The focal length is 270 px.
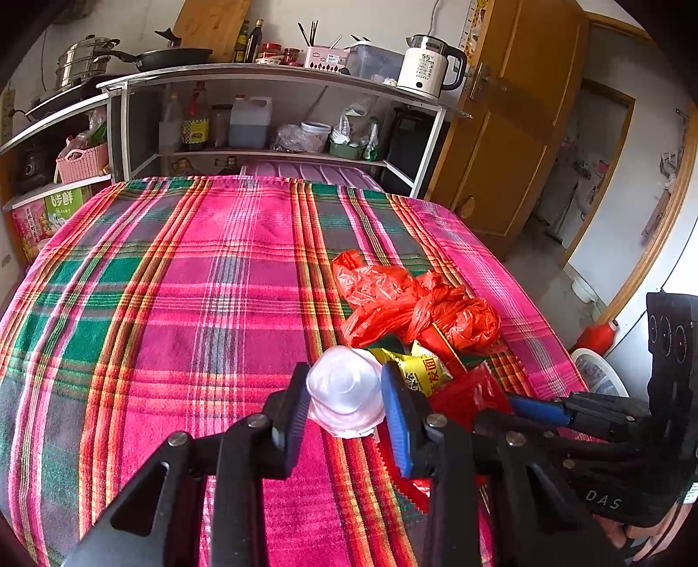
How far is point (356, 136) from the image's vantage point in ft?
3.12

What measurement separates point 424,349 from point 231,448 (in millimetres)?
117

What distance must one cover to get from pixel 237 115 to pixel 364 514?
43.88 inches

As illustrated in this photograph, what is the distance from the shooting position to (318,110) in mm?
970

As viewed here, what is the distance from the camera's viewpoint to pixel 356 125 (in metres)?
0.91

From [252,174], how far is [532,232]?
114.92 inches

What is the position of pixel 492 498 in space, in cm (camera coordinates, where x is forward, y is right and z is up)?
(5.3, 4.3, -5.8)

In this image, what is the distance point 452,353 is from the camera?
0.15 metres

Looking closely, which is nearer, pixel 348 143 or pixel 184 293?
pixel 184 293

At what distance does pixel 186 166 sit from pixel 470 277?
1.11m

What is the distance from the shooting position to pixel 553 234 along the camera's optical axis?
258.1 cm

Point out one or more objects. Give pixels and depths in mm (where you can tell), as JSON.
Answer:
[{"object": "plaid tablecloth", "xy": [183, 305], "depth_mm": 164}, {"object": "crumpled orange-red plastic bag", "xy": [414, 301], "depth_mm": 162}, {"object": "metal shelf", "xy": [279, 78], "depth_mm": 622}, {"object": "yellow snack packet", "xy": [425, 368], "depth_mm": 138}, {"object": "clear plastic cup", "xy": [344, 390]}, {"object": "white trash bin", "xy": [597, 375]}]

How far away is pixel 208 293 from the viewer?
17.8 centimetres

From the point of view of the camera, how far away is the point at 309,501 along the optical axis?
0.10m

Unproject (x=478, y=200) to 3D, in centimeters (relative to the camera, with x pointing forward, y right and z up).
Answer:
(110.4, 63.5, 47.1)

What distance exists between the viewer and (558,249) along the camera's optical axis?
238.5 cm

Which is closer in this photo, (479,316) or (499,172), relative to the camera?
(479,316)

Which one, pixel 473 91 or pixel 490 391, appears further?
pixel 473 91
